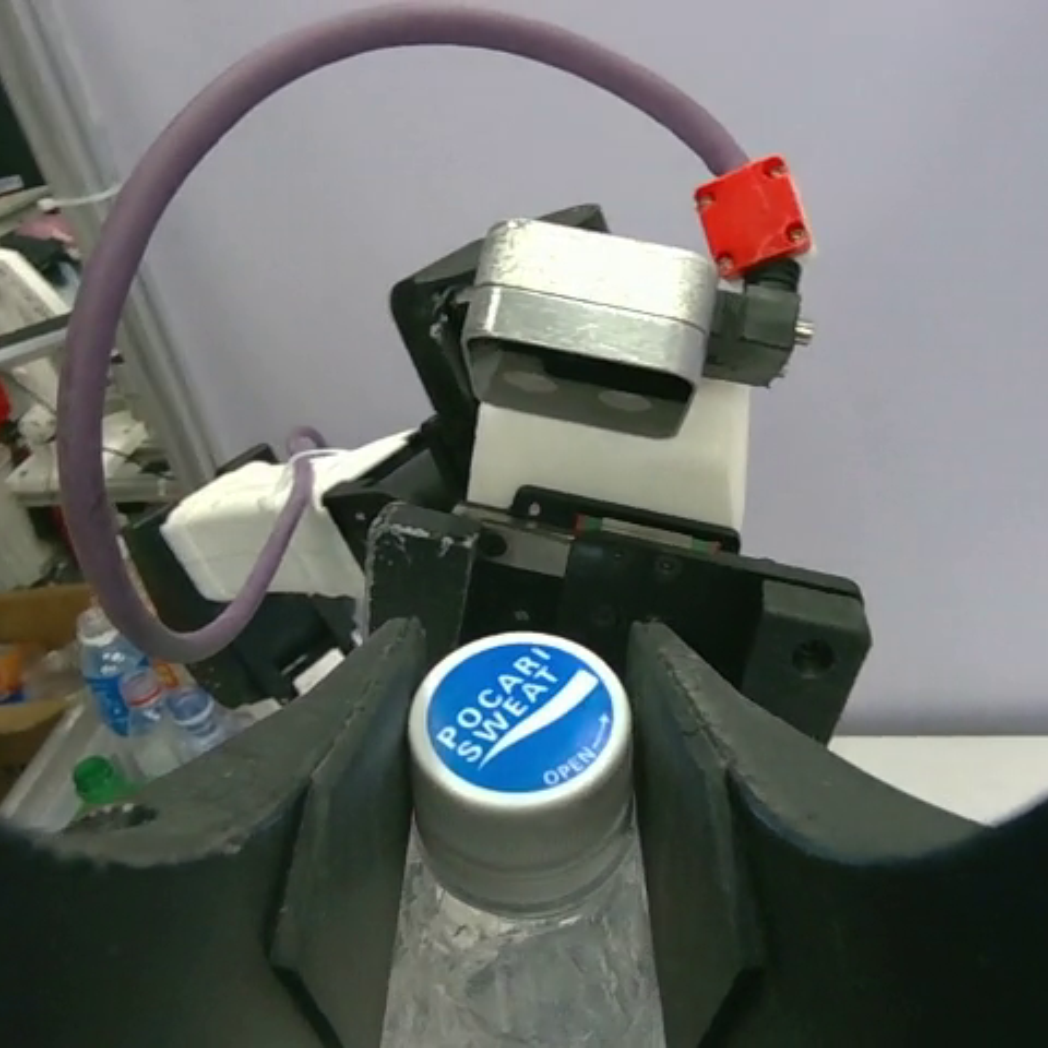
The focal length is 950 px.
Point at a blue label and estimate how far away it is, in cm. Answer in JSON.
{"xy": [520, 704], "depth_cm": 12.5}
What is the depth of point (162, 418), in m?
0.726
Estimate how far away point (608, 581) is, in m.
0.197
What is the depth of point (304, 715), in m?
0.102
